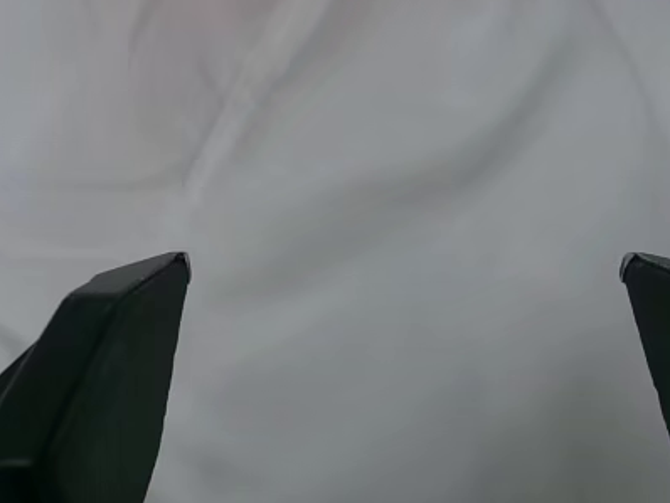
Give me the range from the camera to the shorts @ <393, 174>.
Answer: 7.6 inches.
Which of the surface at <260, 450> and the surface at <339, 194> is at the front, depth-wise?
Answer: The surface at <260, 450>.
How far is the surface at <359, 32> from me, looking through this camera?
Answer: 9.4 inches.
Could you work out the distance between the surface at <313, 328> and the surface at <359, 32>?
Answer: 4.8 inches.
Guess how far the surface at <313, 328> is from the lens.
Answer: 6.6 inches.
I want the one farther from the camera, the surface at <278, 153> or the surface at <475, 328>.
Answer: The surface at <278, 153>.
